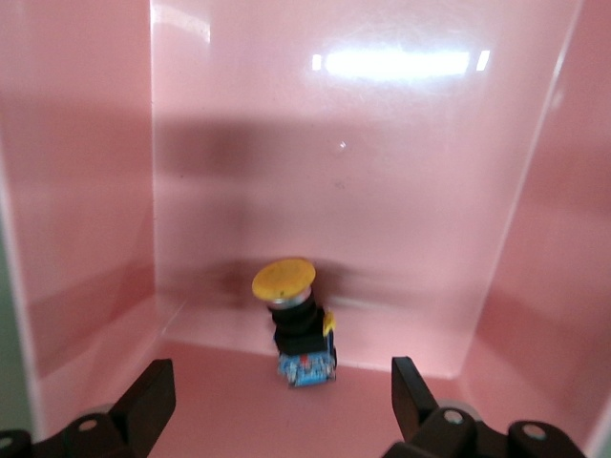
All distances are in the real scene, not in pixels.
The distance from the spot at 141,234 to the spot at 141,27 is 4.5 inches.
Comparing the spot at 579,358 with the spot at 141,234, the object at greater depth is the spot at 141,234.
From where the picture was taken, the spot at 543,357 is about 7.2 inches away.
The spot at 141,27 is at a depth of 7.5 inches.
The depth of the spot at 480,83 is 7.7 inches.
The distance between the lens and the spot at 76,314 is 7.0 inches.
